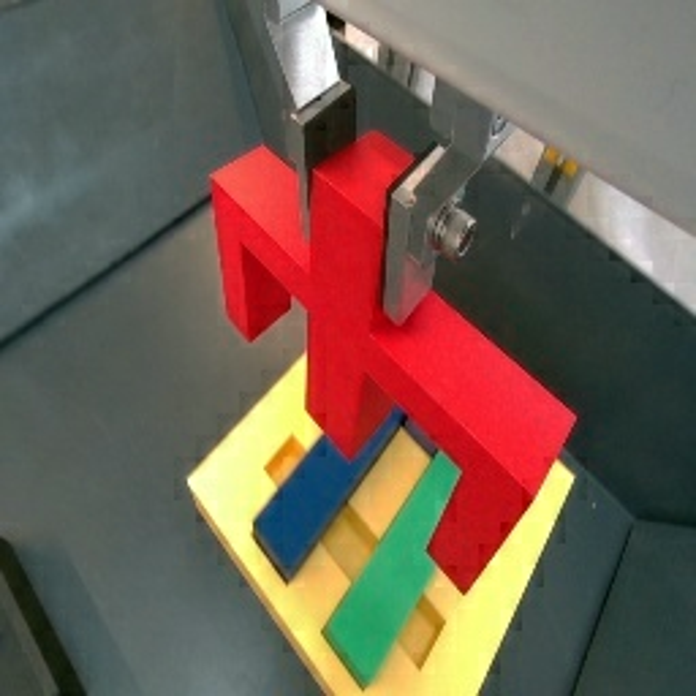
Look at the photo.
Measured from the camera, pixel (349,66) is 47 cm away.
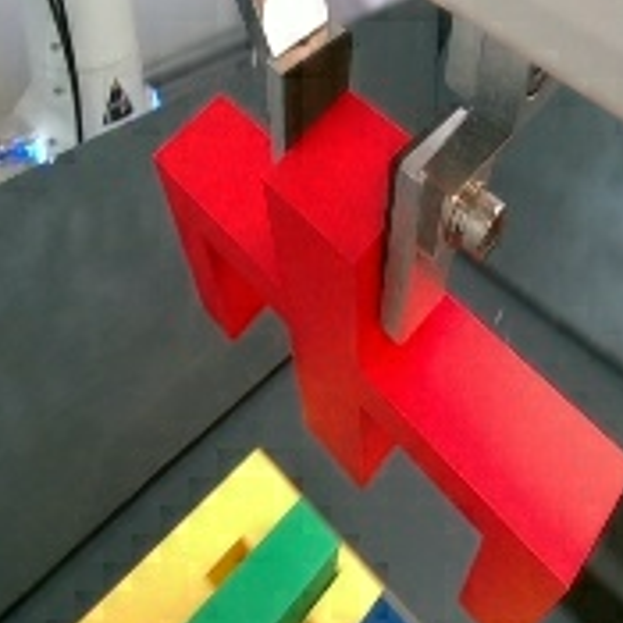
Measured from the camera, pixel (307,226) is 13 cm away.
